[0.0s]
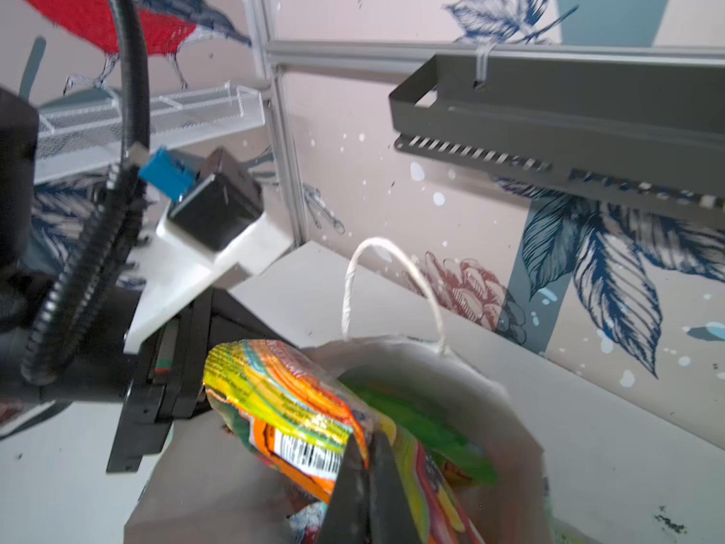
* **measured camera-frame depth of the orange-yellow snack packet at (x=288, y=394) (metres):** 0.114
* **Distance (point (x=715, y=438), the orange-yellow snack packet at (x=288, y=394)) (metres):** 0.639
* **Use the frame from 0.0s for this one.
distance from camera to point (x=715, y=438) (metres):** 0.447
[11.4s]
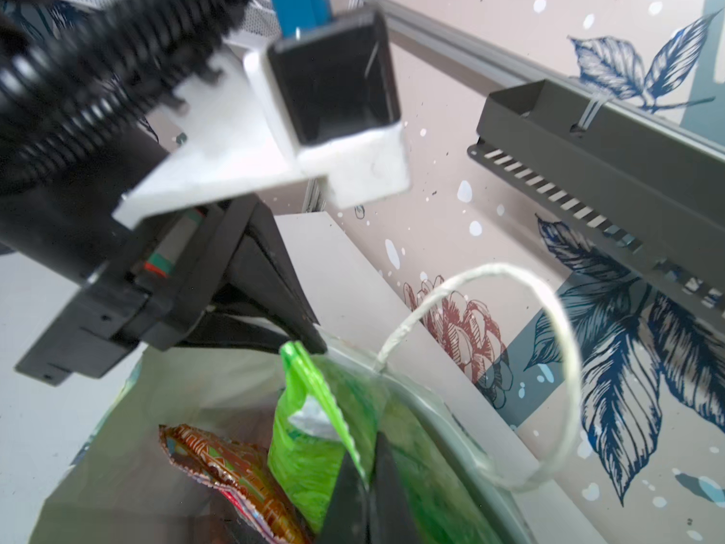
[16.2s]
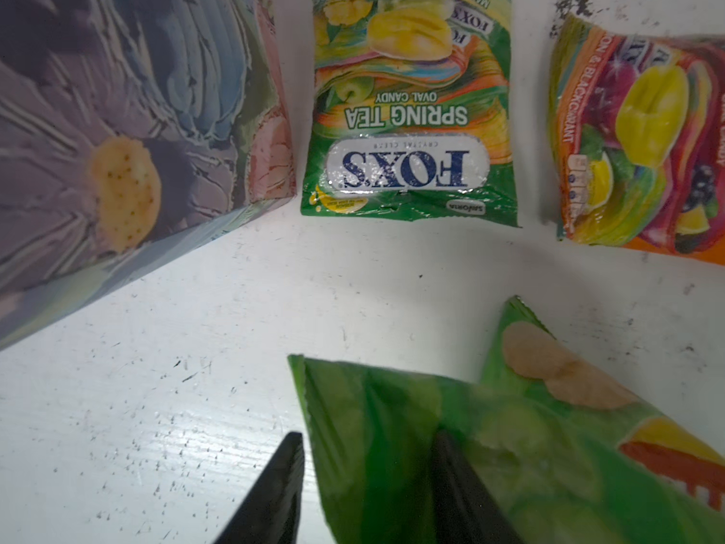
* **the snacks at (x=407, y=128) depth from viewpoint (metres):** 0.188
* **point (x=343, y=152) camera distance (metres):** 0.196
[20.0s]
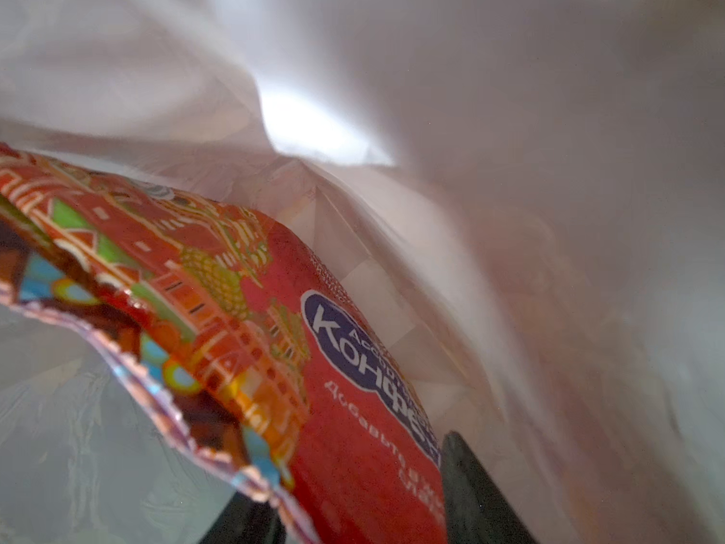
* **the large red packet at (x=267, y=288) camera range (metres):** 0.099
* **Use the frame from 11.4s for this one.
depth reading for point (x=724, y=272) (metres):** 0.223
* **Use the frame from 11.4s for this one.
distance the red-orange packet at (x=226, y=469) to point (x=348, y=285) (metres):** 0.496
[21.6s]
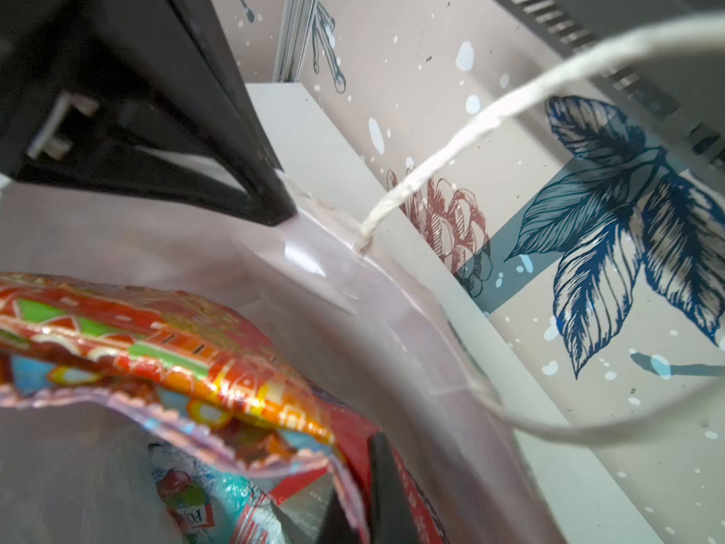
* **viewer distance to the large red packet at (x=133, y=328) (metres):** 0.085
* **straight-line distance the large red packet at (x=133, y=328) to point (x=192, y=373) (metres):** 0.021
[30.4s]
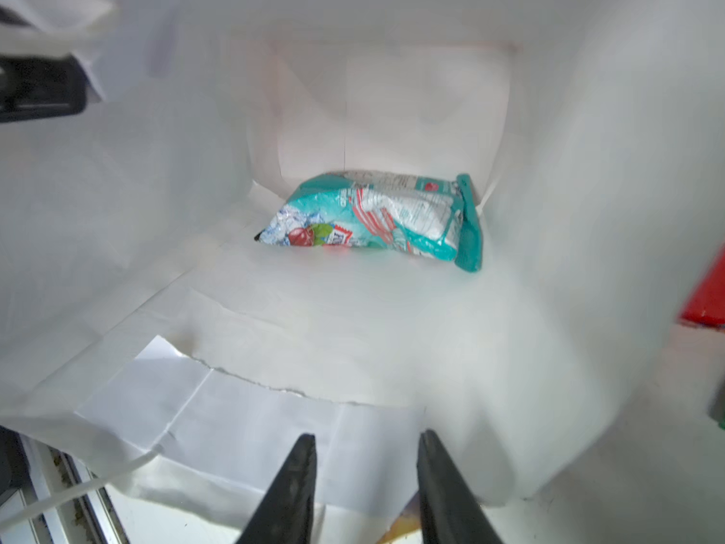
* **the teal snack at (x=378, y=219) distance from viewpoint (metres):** 0.221
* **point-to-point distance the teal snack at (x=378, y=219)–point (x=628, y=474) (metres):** 0.220
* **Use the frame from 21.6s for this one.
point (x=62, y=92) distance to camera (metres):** 0.070
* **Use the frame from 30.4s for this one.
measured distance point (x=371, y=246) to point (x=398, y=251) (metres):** 0.020
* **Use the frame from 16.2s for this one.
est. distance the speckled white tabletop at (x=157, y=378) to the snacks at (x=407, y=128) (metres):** 0.224
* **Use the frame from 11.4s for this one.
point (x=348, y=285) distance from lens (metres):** 0.649
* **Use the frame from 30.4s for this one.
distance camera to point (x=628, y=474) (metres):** 0.205
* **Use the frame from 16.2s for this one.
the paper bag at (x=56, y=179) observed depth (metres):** 0.064
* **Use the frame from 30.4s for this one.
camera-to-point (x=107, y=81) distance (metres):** 0.090
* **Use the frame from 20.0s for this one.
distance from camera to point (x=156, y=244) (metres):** 0.077
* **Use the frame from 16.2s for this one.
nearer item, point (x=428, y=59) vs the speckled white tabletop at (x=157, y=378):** point (x=428, y=59)
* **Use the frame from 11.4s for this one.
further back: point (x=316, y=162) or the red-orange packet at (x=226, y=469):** red-orange packet at (x=226, y=469)
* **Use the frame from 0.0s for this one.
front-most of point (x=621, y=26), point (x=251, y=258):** point (x=251, y=258)
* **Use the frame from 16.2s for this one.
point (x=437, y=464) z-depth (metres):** 0.088
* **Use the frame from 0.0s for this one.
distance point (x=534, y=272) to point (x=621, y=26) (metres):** 0.311
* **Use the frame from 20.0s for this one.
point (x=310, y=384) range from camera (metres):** 0.084
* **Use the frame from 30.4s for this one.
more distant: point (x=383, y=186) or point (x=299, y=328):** point (x=383, y=186)
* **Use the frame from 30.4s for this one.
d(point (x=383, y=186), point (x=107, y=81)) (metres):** 0.164
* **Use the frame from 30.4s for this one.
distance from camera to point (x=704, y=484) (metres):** 0.198
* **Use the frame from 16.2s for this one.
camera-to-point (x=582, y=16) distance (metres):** 0.214
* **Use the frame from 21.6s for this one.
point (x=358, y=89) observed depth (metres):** 0.612
